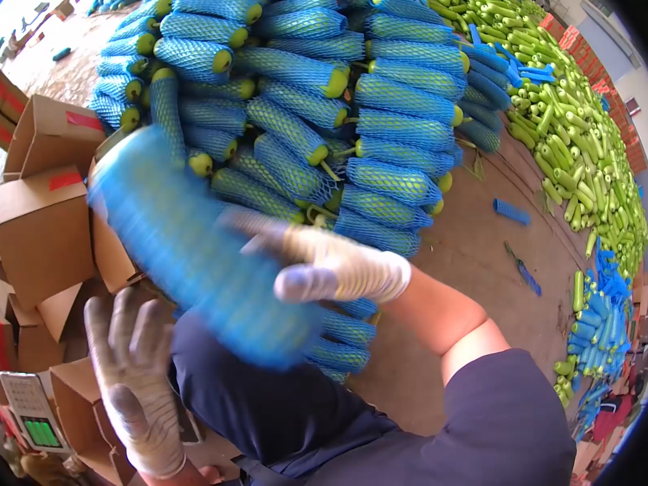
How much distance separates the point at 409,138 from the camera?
1.630 feet

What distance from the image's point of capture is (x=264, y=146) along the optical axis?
0.537 m

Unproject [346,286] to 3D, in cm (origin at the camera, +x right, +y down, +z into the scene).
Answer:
(1.8, 3.4, 19.5)

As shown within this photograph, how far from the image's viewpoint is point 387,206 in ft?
1.802

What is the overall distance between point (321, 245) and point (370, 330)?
0.446m

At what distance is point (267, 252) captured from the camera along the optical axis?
0.665ft

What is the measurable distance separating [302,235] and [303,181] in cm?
34.6

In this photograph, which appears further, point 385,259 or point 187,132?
point 187,132

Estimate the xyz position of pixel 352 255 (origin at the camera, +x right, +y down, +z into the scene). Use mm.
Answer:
(24, 11, 208)

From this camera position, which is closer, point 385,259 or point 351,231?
point 385,259

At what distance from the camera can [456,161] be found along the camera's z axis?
1.701 feet

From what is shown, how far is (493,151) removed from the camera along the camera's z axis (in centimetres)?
77.4

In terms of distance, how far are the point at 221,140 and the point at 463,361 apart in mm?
622

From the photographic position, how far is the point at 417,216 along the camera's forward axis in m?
0.552

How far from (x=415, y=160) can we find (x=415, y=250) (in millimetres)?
222

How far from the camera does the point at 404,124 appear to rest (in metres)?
0.483

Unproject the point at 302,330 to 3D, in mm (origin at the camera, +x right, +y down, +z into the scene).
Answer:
(-16, 70, 190)

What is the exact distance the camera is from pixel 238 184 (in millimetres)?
585

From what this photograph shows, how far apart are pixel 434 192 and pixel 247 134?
1.574ft

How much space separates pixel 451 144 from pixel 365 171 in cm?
22.1
